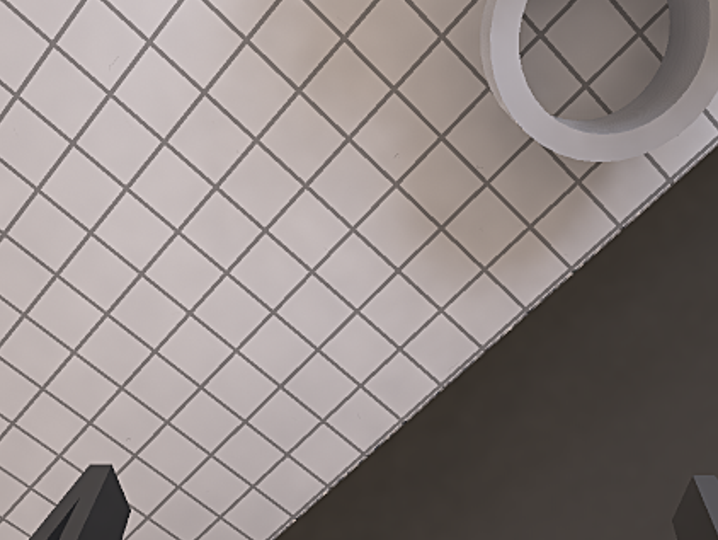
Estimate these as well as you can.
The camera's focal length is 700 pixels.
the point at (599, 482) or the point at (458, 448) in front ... point at (599, 482)
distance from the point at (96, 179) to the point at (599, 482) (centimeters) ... 30.2
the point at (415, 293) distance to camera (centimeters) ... 37.4
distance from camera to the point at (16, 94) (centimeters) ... 35.7
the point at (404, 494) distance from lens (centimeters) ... 51.9
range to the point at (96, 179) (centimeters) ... 36.8
